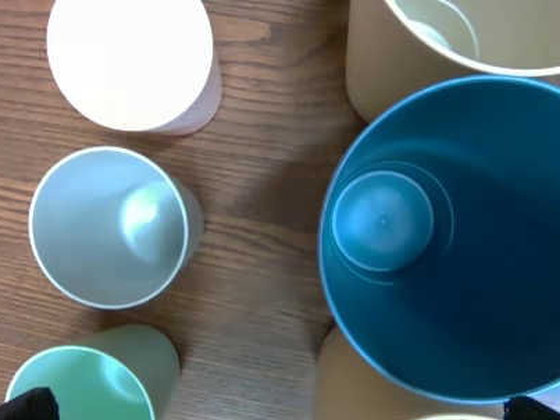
The mint cup at (110, 377) lands on which side, right or left, if the image is flipped top-to-bottom?
left
Compared with the left side of the image, does the right side show more or less of the mint cup at (110, 377)?
less
Plotting raw top-origin pixel (x, y) centers on a standard y-up chart, which point sits nearer the chart's bottom, the mint cup at (110, 377) or the big blue cup at (487, 237)?
the big blue cup
